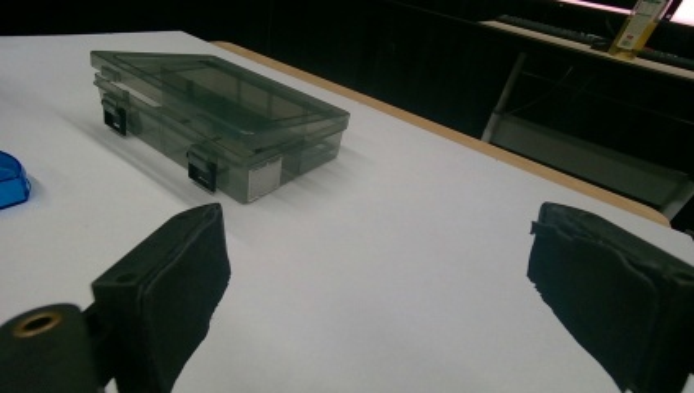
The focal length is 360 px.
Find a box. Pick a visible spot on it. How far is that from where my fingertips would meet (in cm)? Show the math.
Where the fingertips would meet: pixel (374, 217), depth: about 11.2 cm
Box: pixel (216, 115), depth: about 25.1 cm
Forward = object depth - fingertip depth = 25.1 - 11.2 = 13.9 cm
Right of the fingertips: about -10.0 cm
Down from the fingertips: about -6.4 cm
Total distance = sqrt(forward^2 + right^2 + down^2) = sqrt(13.9^2 + (-10.0)^2 + (-6.4)^2) = 18.3 cm
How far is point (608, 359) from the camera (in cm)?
6.9
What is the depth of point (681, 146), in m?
1.54
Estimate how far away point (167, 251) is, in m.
0.07
